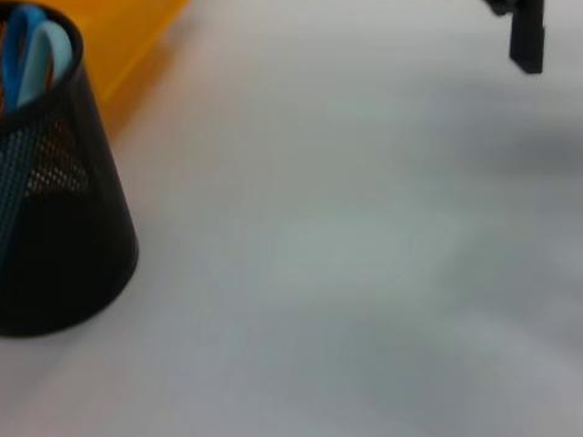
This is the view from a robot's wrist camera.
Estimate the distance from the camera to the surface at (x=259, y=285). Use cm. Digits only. 31.3
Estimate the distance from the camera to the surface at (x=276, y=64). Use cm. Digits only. 43.0
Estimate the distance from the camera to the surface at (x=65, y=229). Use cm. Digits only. 27.7
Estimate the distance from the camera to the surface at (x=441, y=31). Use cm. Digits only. 44.5
